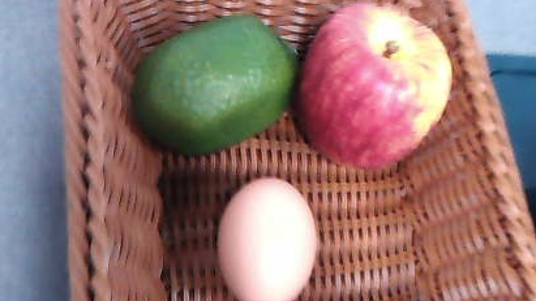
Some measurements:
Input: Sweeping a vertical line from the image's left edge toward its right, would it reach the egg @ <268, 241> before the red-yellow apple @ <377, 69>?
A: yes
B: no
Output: A
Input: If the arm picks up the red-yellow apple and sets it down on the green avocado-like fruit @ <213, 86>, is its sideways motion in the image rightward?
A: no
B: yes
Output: A
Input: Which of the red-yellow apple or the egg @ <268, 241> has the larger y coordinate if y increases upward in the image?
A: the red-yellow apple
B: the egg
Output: A
